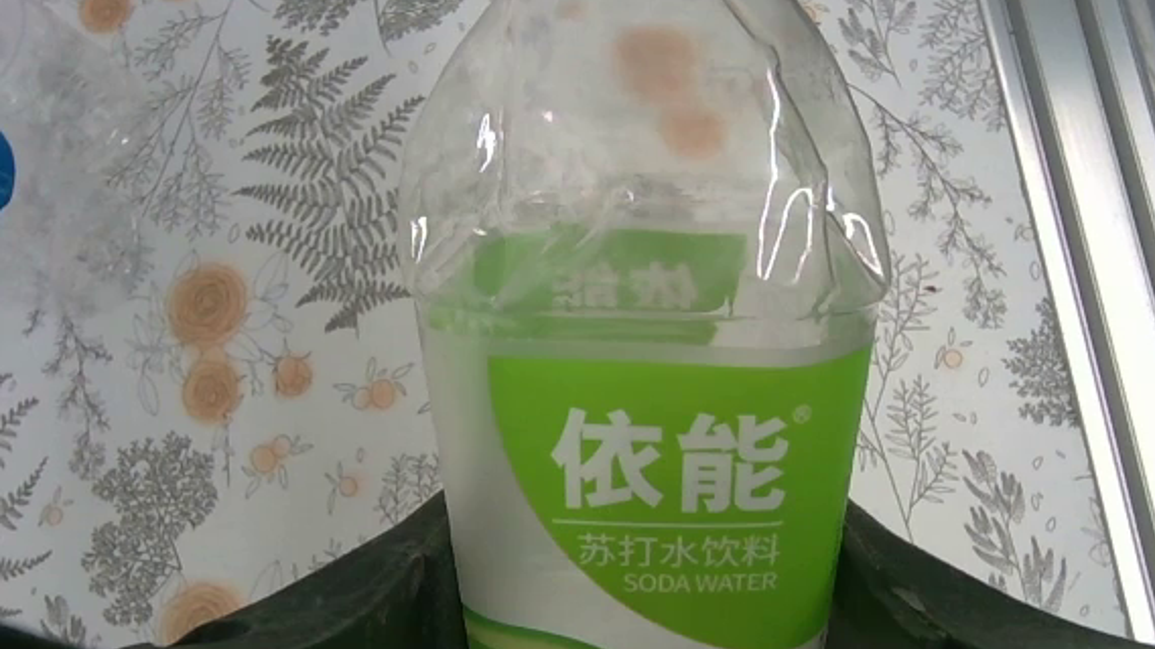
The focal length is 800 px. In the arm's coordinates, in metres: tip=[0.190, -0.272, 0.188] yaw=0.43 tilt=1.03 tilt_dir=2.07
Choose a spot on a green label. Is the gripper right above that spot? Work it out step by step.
Green label: pixel (687, 483)
Going straight down, the gripper lands at: (648, 485)
Gap right in the picture ≈ 0.011 m
Gap up in the picture ≈ -0.002 m
Picture right, in the arm's axes = (cos(yaw), sin(yaw)) = (cos(0.43), sin(0.43)) = (0.909, 0.417)
Picture up, in the arm's axes = (-sin(yaw), cos(yaw)) = (-0.417, 0.909)
Move = gap right · picture right + gap up · picture up = 0.011 · (0.909, 0.417) + (-0.002) · (-0.417, 0.909) = (0.011, 0.003) m
Target = tip + move = (0.190, -0.272) + (0.011, 0.003) = (0.201, -0.269) m
Length of the move = √(0.011² + 0.003²) = 0.011 m
Lined up (within 0.02 m)? 0.011 < 0.02, so yes
